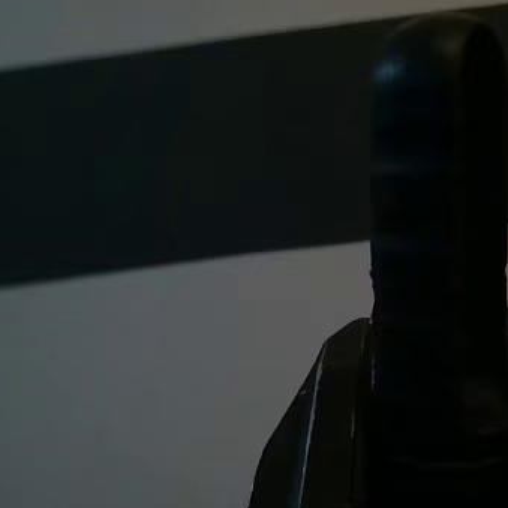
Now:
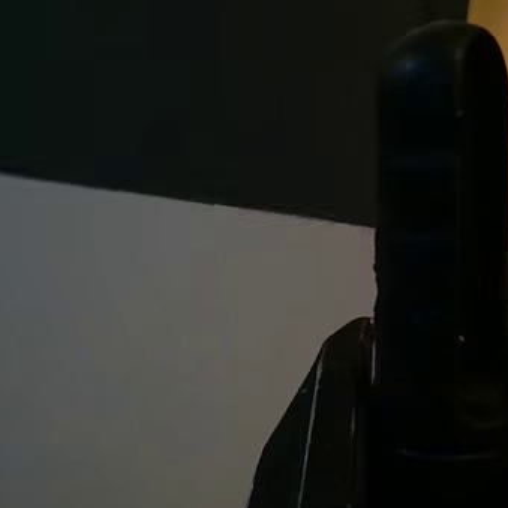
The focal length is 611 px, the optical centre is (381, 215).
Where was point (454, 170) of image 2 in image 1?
on the gripper
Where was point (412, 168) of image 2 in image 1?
on the gripper
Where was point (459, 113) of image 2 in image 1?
on the gripper
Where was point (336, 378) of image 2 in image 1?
on the gripper
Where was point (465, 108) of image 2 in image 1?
on the gripper
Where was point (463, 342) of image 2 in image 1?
on the gripper
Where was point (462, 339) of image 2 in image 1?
on the gripper
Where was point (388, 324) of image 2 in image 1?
on the gripper
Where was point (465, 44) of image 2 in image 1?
on the gripper
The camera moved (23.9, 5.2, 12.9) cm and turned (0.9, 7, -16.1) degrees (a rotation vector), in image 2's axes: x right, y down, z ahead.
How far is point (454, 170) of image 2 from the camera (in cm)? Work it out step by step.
Match in image 1: it moves with the camera, so can't triangulate
Estimated depth: about 6.9 cm
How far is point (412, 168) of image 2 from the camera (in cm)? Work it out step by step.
Match in image 1: it moves with the camera, so can't triangulate
Estimated depth: about 7.0 cm
